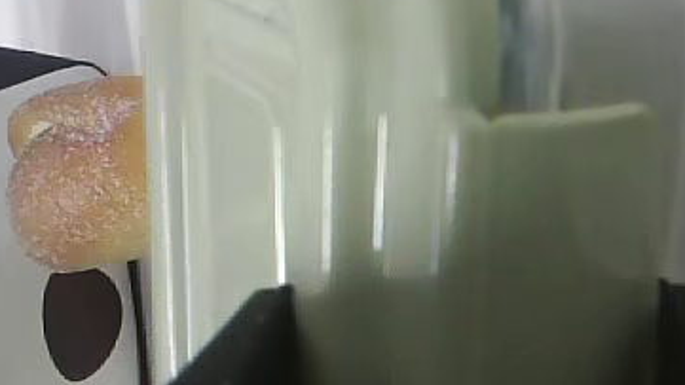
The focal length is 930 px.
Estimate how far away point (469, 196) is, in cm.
8.6
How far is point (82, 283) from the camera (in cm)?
43.2
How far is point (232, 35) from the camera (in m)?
0.121
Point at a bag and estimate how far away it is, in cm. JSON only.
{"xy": [6, 363], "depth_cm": 39.6}
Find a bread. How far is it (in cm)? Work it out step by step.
Position in the image: (78, 183)
Endpoints: (72, 87), (81, 270)
Apparent span = sqrt((81 - 72)^2 + (270 - 87)^2) = 183 px
True span: about 6.3 cm
Depth = focal length * true span / apparent span = 930 * 6.3 / 183 = 32.0 cm
